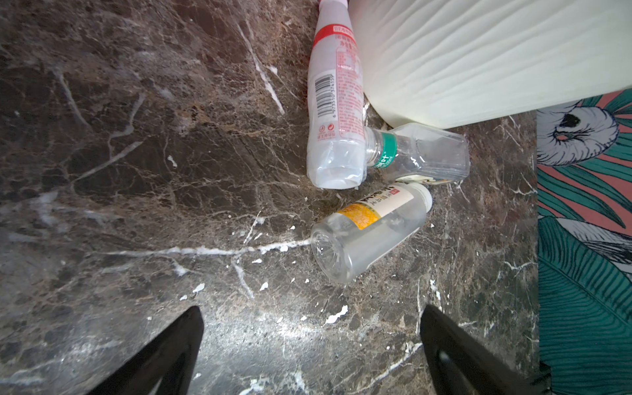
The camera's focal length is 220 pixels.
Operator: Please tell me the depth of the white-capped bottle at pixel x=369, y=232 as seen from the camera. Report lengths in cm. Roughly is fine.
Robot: 20 centimetres
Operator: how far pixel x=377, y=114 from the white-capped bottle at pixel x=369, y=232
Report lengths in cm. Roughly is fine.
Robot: 17 centimetres
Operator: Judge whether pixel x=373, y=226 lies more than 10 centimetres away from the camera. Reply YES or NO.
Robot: YES
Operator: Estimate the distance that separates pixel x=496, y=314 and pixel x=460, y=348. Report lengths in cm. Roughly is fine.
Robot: 51 centimetres
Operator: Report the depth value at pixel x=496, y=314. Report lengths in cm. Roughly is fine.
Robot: 43 centimetres
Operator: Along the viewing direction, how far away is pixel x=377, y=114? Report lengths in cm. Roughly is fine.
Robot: 30 centimetres
